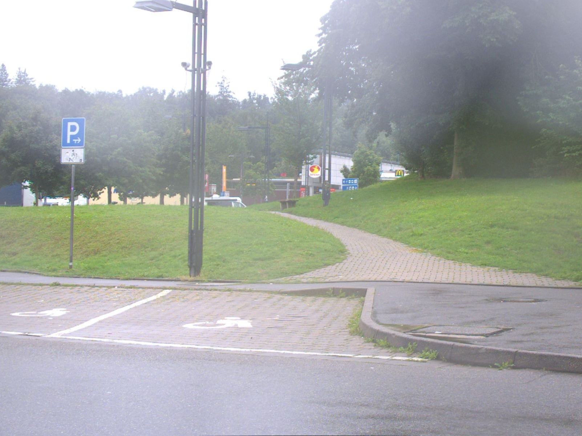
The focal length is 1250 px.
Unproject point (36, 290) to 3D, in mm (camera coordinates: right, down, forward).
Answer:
(-4429, 1251, 21698)

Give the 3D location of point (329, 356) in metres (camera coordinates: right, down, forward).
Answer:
(0.38, 1.38, 12.51)

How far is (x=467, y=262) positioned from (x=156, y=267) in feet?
20.6

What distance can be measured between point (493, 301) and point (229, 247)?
393 inches

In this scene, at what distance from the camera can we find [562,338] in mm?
12755

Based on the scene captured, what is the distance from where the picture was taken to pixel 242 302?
1856 centimetres

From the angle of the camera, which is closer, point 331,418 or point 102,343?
point 331,418

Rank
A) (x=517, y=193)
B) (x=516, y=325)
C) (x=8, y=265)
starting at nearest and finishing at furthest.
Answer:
(x=516, y=325), (x=8, y=265), (x=517, y=193)

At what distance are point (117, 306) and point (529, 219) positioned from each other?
13795mm

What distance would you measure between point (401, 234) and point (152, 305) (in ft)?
46.3

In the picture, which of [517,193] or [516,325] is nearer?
[516,325]

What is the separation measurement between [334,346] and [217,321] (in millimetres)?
3343

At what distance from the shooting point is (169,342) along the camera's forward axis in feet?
46.4

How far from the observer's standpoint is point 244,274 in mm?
23305

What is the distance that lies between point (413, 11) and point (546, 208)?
12317 millimetres

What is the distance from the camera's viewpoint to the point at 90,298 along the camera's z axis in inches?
775

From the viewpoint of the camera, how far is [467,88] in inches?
1826

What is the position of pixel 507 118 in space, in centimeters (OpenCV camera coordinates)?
(788, -358, 4526)

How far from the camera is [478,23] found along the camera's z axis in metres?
41.0

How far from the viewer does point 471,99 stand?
45.9 meters

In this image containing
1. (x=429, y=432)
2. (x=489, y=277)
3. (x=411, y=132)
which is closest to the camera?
(x=429, y=432)

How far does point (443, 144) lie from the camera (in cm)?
5059

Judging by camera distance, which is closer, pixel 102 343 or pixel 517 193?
pixel 102 343
